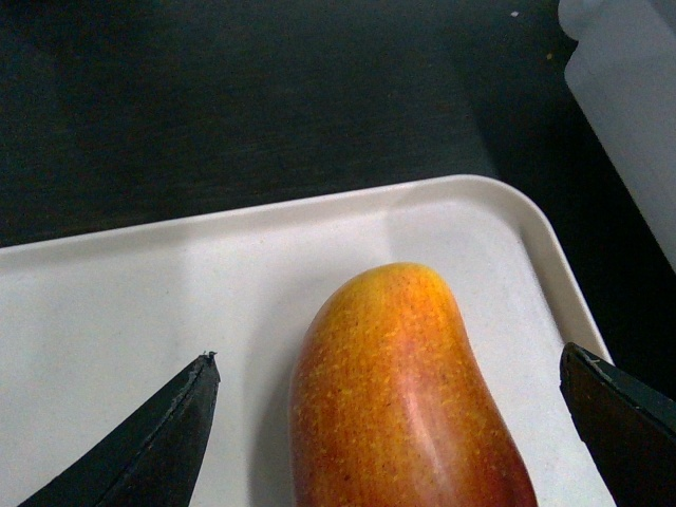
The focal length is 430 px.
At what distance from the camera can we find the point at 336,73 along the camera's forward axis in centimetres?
23.0

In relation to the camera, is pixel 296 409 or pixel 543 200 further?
pixel 543 200

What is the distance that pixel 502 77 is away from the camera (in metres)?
0.23

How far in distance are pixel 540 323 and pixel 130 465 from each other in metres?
0.15

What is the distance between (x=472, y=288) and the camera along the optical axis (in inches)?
6.75

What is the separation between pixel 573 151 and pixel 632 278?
2.67 inches

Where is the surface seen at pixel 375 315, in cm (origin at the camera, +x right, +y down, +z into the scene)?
(0.8, 1.4, 11.4)

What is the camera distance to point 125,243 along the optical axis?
0.586 ft

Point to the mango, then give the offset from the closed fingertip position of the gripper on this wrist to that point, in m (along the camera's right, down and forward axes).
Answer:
(407,396), offset (0.006, 0.009, 0.000)

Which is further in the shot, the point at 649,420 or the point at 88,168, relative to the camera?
the point at 88,168

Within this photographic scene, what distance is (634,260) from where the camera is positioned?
0.590ft

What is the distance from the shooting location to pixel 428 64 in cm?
23.2

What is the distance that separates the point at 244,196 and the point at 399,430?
0.13m

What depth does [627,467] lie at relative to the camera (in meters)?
0.08

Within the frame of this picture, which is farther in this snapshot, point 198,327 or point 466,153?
point 466,153

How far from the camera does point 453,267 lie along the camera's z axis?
0.18 m

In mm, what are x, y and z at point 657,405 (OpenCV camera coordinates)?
(56, 26, 76)

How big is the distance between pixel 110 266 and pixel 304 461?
127mm
